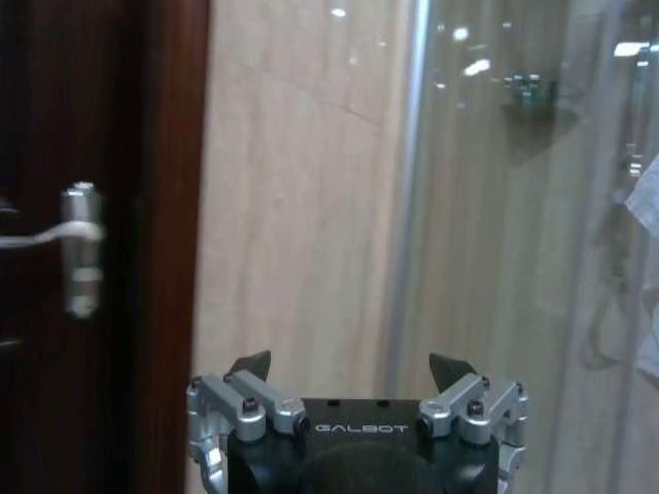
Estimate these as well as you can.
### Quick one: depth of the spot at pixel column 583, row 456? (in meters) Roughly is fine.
~0.61 meters

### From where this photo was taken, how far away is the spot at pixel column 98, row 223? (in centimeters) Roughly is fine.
~50 centimeters

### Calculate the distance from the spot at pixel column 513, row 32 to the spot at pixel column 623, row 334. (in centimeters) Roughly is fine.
~50 centimeters

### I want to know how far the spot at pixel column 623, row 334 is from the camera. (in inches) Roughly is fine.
~23 inches

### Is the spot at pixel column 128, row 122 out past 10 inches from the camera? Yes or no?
Yes

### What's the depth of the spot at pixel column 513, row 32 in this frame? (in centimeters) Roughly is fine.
~72 centimeters

